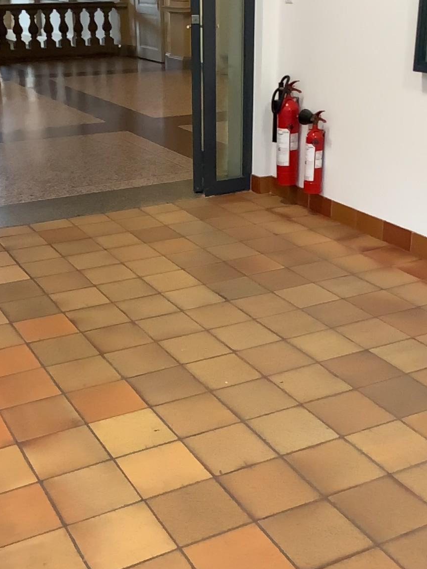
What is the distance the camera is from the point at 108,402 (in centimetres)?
295

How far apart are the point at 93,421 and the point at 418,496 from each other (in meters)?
1.14

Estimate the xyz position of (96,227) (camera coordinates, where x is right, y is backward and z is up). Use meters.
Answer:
(-0.71, -4.86, 0.35)

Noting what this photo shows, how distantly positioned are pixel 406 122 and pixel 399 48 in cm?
39

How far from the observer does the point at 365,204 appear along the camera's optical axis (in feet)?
15.8

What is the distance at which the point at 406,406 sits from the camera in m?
2.94

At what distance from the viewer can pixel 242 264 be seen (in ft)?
14.1

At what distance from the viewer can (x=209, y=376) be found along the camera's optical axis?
314 centimetres

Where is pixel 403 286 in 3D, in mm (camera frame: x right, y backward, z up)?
(957, -4021, -13)

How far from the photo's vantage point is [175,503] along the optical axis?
94.2 inches

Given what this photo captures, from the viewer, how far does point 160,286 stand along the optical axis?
4.01 m

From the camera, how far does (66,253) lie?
4442 millimetres

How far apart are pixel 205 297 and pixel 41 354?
0.93m

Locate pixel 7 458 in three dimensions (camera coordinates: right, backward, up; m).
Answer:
(-0.68, -2.60, -0.58)

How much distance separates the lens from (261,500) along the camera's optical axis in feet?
7.92
